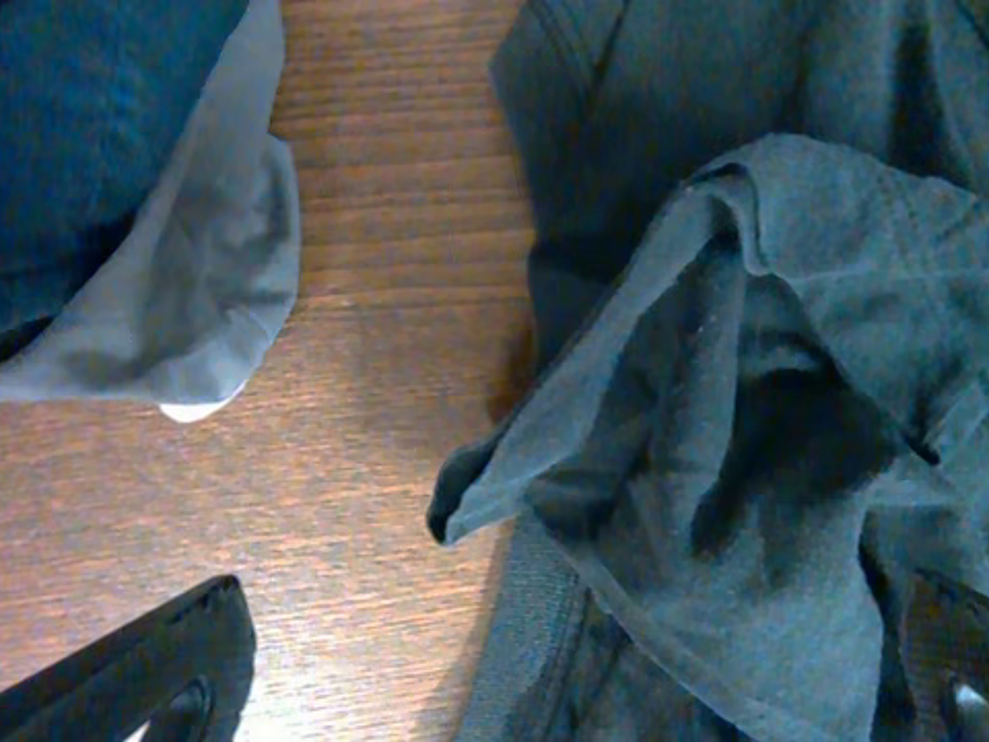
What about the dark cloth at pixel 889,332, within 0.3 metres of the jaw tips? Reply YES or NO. YES
